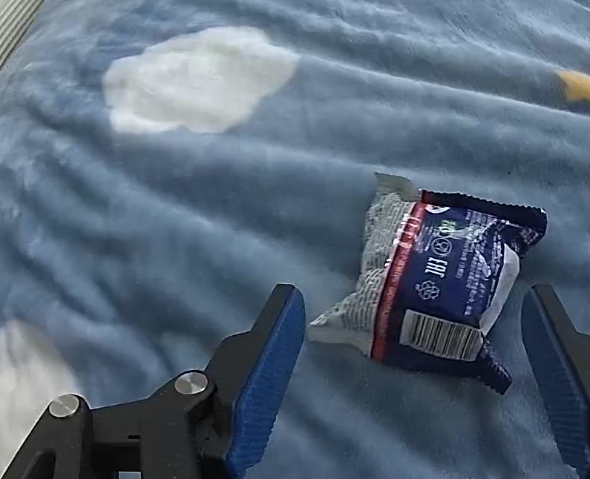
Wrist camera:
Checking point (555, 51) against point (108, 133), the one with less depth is point (555, 51).
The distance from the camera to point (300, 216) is 0.225 meters.
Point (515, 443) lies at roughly 0.155 meters from the camera.
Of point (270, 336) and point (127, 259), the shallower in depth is point (270, 336).
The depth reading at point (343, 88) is 0.263 meters.
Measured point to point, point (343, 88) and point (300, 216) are 0.091 meters apart.
